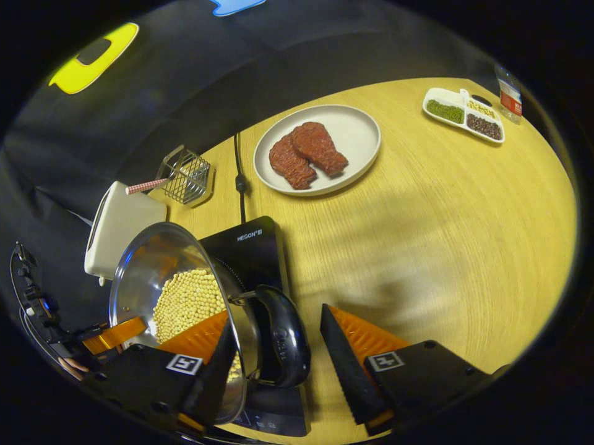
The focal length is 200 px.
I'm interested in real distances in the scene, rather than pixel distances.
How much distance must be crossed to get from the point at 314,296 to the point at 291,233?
0.097 metres

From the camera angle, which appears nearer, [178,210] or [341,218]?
[341,218]

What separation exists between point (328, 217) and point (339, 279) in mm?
89

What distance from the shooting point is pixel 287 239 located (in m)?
0.257

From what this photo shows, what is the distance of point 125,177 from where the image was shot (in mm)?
383

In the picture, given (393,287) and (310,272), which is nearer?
(393,287)

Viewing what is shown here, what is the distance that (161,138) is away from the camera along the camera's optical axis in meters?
0.376

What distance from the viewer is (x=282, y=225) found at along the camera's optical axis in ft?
0.883

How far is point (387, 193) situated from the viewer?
22.7cm

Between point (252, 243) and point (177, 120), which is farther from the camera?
point (177, 120)

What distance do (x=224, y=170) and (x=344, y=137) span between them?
0.248 m

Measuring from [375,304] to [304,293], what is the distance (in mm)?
84

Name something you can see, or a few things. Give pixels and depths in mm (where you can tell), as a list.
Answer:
- bottle [508,93]
- divided dish [463,114]
- pot [148,259]
- cooktop [253,247]: 210 mm

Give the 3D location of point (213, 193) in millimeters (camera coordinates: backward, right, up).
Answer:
(-359, -163, 66)

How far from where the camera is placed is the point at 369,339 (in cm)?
8.8

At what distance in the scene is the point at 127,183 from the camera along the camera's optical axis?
399 millimetres

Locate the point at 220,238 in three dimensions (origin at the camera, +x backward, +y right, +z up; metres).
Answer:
(-0.235, -0.096, -0.022)

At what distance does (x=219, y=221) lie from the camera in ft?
1.044
